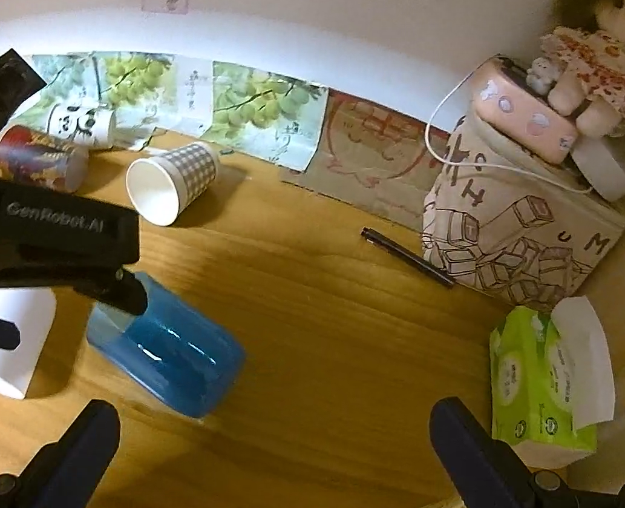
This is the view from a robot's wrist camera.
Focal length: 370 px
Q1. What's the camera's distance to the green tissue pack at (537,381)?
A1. I'd say 0.242 metres.

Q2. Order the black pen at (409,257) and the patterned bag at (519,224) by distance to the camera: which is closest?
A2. Going with the patterned bag.

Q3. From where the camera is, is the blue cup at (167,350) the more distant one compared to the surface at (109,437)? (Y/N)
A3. Y

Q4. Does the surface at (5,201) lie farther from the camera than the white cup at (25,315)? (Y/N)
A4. N

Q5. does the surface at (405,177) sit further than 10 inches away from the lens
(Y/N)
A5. Y

